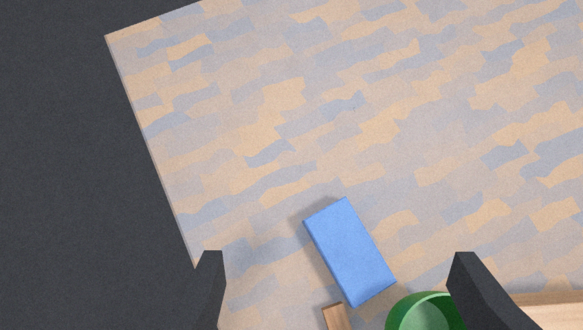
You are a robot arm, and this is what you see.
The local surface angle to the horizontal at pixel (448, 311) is 72°.
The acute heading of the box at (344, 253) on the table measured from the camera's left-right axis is 61°.
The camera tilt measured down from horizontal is 76°.
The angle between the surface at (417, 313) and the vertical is 90°.
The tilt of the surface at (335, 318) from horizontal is 0°.
